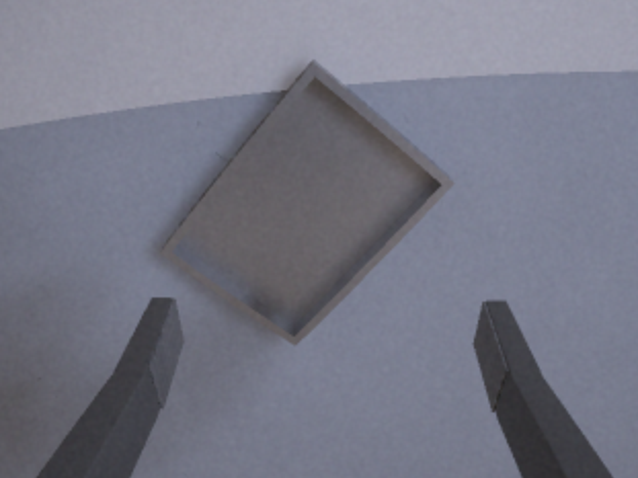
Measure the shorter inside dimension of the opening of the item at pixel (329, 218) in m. ~0.07 m
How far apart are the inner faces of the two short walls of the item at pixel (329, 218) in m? ~0.10 m
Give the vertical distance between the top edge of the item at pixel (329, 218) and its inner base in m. ~0.01 m
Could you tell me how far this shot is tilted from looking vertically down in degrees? ~25°
